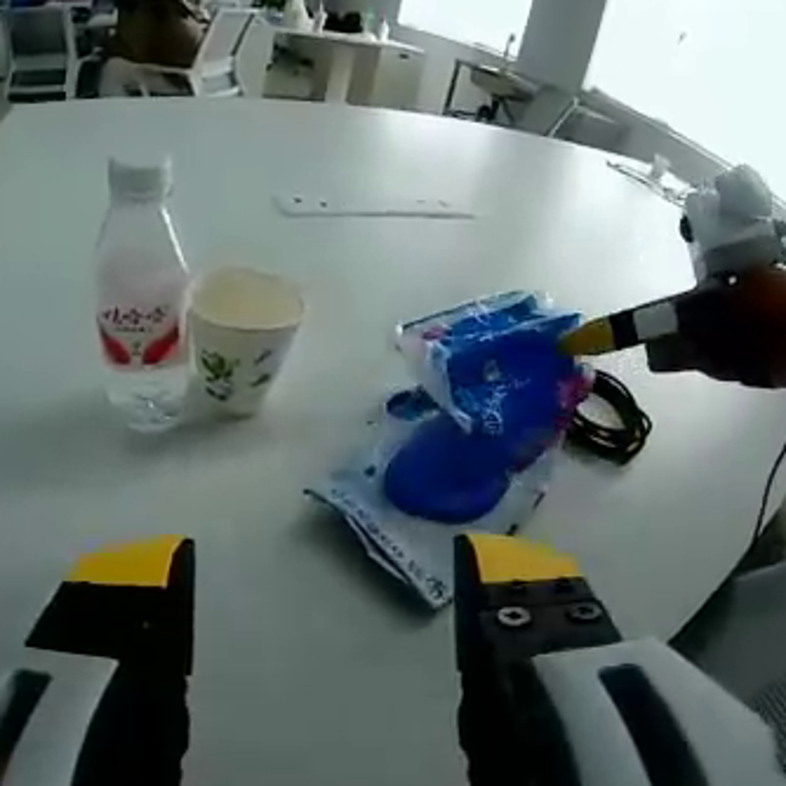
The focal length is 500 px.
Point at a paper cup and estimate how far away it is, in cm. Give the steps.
Position in the image: (245, 309)
Endpoints: (245, 269), (245, 415)
Size in pixels = 415 - 269 = 146 px
Physical size ≈ 9.8 cm
Distance from the camera = focal length * physical size / size in pixels = 500 * 9.8 / 146 = 33.6 cm
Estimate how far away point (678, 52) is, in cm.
196.3
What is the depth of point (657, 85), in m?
2.16
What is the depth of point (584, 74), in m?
2.49
